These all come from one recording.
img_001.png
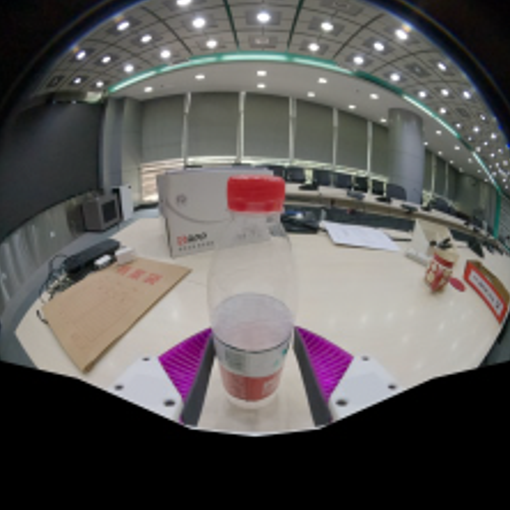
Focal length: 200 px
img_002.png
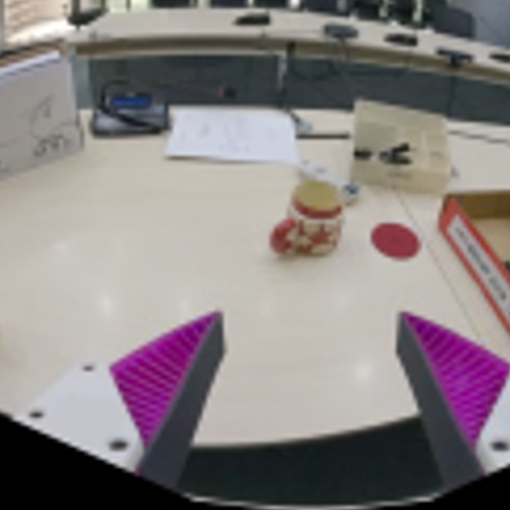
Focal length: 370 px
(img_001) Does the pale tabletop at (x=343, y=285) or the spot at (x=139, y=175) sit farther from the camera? spot at (x=139, y=175)
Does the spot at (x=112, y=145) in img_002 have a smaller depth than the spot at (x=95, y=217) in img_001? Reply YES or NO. YES
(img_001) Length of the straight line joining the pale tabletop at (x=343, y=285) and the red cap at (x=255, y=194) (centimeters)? 38
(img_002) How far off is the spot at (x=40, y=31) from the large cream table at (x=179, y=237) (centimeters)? 522
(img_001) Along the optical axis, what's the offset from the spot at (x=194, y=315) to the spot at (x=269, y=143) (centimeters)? 420
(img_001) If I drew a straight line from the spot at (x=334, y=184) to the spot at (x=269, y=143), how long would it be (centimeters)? 202
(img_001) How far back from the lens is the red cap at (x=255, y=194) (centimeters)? 9
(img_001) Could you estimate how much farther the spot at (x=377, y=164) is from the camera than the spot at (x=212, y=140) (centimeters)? 72
